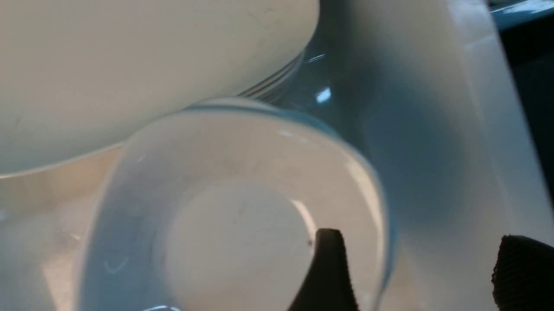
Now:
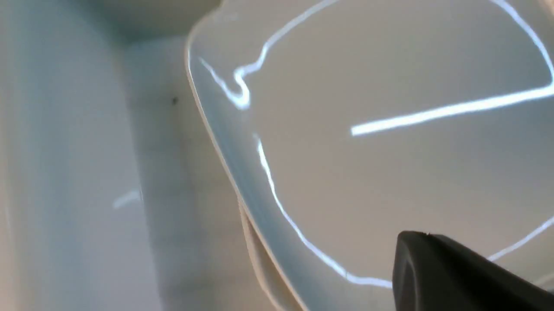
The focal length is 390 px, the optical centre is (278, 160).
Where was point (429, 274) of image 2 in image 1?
on the gripper
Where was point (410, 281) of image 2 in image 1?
on the gripper
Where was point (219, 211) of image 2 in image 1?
out of view
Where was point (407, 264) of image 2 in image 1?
on the gripper
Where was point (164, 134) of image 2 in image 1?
out of view
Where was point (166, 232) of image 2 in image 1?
out of view
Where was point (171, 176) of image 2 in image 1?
out of view
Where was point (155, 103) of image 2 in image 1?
out of view
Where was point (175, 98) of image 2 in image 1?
out of view
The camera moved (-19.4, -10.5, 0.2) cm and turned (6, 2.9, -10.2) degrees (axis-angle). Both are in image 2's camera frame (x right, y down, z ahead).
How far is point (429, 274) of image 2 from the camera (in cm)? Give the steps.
In image 1: it moves with the camera, so can't triangulate
Estimated depth ≈ 9.2 cm
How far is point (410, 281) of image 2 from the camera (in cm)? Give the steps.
In image 1: it moves with the camera, so can't triangulate
Estimated depth ≈ 9.5 cm
